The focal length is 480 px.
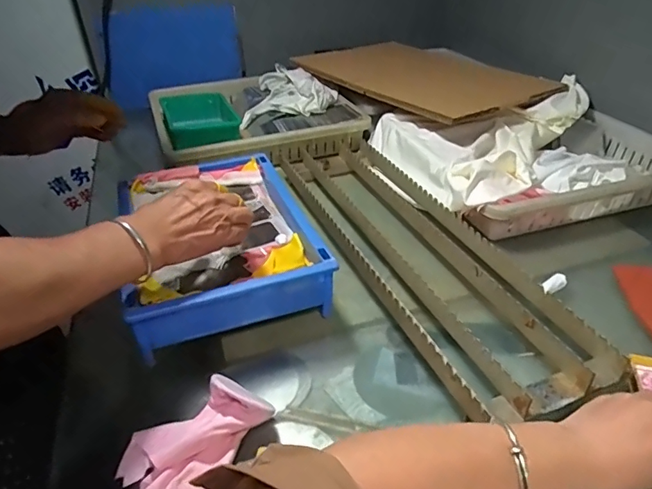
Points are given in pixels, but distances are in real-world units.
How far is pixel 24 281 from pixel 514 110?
0.83 m

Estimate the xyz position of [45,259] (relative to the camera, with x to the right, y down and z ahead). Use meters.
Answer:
(-0.191, 0.010, 0.327)

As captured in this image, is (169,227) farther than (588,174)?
No

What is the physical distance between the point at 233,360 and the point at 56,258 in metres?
0.24

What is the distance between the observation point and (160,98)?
1.04 m

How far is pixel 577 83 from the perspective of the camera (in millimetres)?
954

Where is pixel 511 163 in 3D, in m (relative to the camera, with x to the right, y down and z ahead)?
(0.271, -0.118, 0.699)

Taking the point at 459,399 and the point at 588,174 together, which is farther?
the point at 588,174

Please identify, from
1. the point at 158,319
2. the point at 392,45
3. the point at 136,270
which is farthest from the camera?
the point at 392,45

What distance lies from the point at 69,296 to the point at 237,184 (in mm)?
395

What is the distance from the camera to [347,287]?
2.014 ft

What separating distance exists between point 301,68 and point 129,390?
34.95 inches

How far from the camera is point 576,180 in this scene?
749mm

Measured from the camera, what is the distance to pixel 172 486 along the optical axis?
0.39 m

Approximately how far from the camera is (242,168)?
73.4 cm

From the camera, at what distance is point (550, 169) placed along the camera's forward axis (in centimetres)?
77.2

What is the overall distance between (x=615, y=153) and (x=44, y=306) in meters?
0.94

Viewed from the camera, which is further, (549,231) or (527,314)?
(549,231)

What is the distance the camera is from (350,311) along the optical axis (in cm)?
58.2

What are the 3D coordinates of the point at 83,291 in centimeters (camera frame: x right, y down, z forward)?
(-17.7, 3.4, 35.1)

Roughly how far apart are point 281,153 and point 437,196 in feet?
1.04

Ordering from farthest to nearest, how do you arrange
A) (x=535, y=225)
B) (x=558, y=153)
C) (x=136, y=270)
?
(x=558, y=153) → (x=535, y=225) → (x=136, y=270)

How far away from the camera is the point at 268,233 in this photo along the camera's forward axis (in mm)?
628
